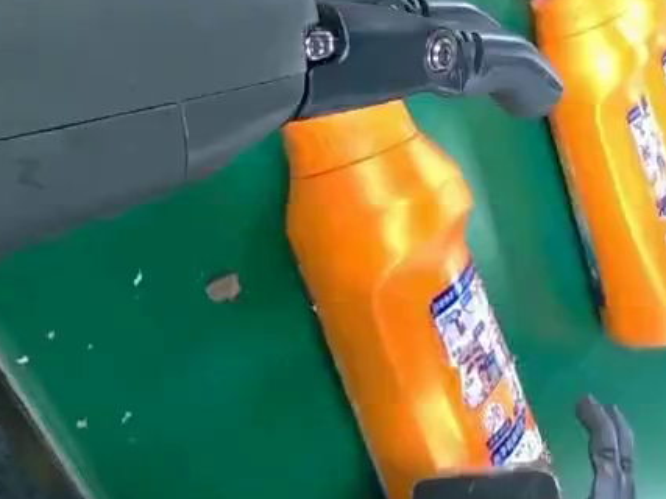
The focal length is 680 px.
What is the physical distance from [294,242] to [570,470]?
289mm

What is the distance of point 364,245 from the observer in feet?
0.809

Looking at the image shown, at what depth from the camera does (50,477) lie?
19.7 centimetres

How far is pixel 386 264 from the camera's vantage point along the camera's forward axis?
24.7 centimetres

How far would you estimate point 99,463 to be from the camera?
0.664ft

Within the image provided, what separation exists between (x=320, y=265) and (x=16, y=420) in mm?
111

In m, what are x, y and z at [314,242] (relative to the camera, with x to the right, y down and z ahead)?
(-0.006, -0.003, 0.252)

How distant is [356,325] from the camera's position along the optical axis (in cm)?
25.3

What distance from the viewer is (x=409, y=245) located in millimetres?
249

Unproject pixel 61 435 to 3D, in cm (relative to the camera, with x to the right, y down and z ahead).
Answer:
(-7.6, 5.3, 19.5)

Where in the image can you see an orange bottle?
(418,303)

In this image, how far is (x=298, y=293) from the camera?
0.885 feet

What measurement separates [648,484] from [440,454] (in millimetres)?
384

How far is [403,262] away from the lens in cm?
24.9
